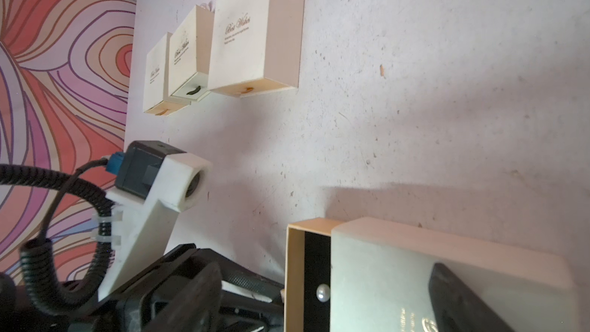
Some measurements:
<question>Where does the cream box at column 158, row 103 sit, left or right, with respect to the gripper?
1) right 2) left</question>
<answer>2</answer>
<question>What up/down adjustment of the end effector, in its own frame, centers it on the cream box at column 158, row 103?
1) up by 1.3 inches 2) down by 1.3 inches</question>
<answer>2</answer>
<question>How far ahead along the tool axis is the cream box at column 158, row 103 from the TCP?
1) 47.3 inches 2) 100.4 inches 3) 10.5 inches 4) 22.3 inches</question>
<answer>3</answer>
